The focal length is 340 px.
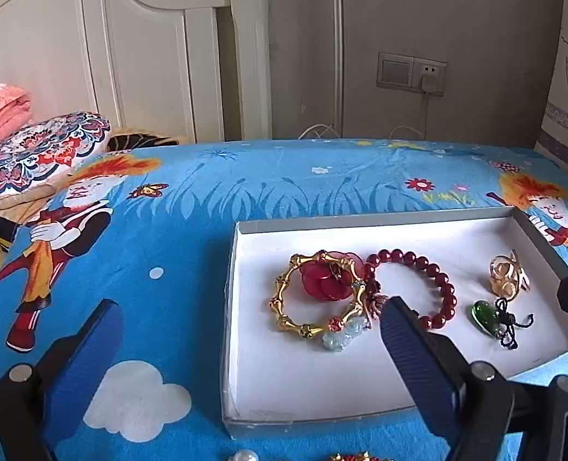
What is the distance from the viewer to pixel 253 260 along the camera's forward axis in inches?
10.83

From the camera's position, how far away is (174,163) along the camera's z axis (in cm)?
42.1

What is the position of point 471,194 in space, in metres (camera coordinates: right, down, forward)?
(0.242, -0.043, 0.385)

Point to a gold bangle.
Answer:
[308,306]

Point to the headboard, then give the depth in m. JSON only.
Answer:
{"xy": [100, 38], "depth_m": 0.721}

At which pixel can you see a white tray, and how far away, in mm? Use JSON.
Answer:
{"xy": [308, 377], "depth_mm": 200}

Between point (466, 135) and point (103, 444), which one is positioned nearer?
point (103, 444)

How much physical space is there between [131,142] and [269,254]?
2.106 ft

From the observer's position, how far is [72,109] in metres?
0.862

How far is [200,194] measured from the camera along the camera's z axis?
37.6 cm

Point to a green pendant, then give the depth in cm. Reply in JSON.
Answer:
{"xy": [486, 317], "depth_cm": 22.2}

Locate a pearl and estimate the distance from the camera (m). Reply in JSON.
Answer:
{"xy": [244, 460], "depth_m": 0.148}

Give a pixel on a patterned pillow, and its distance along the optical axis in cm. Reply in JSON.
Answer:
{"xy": [40, 153], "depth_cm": 52.7}

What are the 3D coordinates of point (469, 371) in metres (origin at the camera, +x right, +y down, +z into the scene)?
(0.049, 0.037, 0.073)

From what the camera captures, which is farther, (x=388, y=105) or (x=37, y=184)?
(x=388, y=105)

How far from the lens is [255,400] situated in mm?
186

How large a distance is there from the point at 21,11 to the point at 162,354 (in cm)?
119.1

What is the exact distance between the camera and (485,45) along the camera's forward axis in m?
0.634

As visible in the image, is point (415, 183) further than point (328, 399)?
Yes

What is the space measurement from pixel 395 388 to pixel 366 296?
70 mm

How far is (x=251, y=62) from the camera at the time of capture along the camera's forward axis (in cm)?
70.8

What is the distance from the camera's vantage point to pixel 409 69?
2.345 feet

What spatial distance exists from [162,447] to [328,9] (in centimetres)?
84.0
